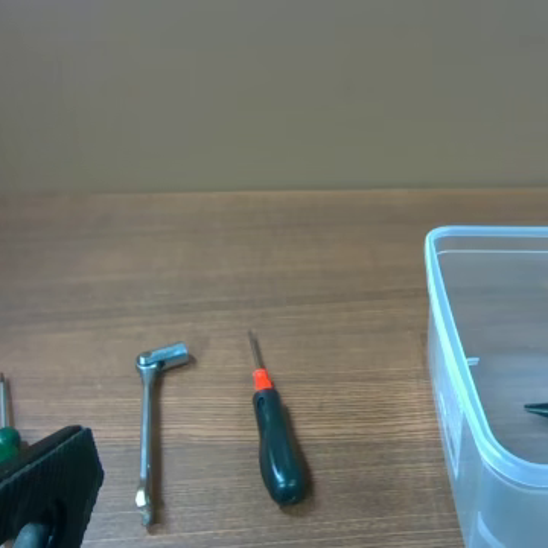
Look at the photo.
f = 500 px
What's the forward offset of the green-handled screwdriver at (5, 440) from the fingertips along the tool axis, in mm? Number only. 141
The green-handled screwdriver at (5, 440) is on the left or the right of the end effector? left
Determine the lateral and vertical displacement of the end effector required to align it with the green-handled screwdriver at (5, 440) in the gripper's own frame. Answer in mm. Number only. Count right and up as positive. (-192, -138)
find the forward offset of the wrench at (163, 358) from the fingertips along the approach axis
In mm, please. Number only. 217
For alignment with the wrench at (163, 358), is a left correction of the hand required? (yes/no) Yes
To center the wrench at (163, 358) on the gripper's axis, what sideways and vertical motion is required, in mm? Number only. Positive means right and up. (-122, -134)
